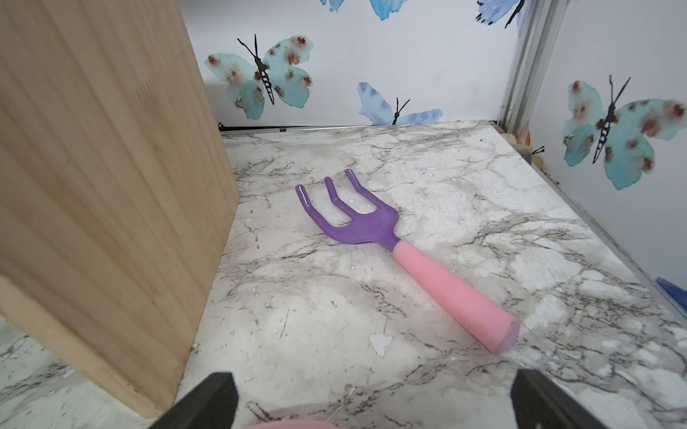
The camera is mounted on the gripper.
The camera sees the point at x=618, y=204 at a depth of 31 centimetres.
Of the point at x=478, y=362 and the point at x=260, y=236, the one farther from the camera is the point at x=260, y=236.
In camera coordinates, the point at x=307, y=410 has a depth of 17 centimetres.
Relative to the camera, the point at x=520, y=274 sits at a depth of 23 centimetres.
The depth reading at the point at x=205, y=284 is 23 centimetres.
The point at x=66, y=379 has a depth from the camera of 20 centimetres.
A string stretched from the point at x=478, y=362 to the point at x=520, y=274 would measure 9 centimetres.
